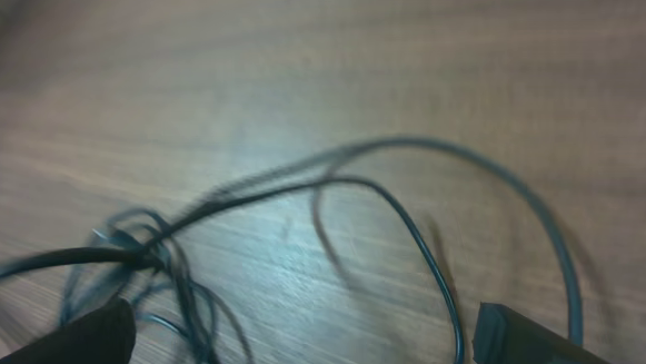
what is distance of the point at (x=448, y=251) to the camera
Report lengths in centimeters. Answer in JSON. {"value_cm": 16.9}
Need depth of the point at (x=0, y=350) from the camera. Report lengths in centimeters. Answer in JSON. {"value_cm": 27.5}
In this image, is the point at (x=170, y=235) over 12cm away from the camera? Answer in JSON. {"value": true}
Let me know the depth of the point at (x=1, y=25). Report lengths in centimeters. Answer in JSON. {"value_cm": 60.4}
I need the actual distance from the point at (x=553, y=51) to the point at (x=310, y=292), not the on-screen one. Report lengths in centimeters. Answer in JSON. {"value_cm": 17.4}
